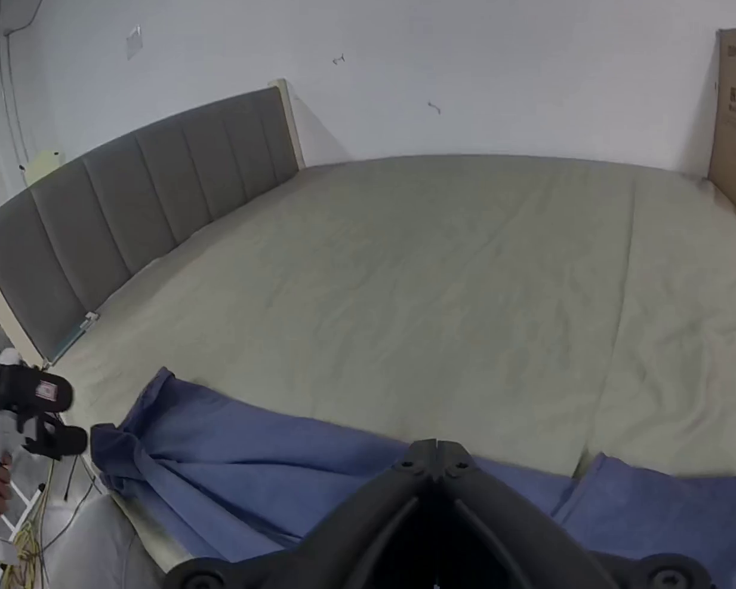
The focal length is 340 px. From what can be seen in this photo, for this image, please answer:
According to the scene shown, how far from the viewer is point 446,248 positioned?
517 mm

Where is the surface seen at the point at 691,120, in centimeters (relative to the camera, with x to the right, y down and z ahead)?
(92.5, -54.5, 59.5)

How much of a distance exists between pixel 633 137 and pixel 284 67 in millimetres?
1267

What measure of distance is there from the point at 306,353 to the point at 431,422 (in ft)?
0.567

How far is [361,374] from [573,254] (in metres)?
0.351

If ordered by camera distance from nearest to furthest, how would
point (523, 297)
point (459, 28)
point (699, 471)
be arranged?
1. point (699, 471)
2. point (523, 297)
3. point (459, 28)

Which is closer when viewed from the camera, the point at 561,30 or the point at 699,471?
the point at 699,471

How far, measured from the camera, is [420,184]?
81.3 centimetres

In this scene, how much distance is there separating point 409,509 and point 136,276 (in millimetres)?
946

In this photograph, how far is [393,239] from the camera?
0.578 meters

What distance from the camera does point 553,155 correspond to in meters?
0.899

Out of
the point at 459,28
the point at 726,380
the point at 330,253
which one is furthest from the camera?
the point at 459,28

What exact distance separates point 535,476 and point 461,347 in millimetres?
161

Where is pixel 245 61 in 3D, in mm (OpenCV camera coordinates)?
(-560, -968, 1179)

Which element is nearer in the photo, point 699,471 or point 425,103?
point 699,471

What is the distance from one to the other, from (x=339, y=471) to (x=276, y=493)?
55 millimetres

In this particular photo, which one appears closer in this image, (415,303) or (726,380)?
(726,380)

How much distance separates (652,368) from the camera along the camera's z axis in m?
0.247

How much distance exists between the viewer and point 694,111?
57.5 centimetres

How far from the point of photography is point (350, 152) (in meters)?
1.238

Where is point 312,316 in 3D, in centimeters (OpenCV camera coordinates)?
(-7.4, 2.9, 44.6)

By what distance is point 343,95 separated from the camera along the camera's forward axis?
1113 millimetres

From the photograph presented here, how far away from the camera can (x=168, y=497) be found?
239mm
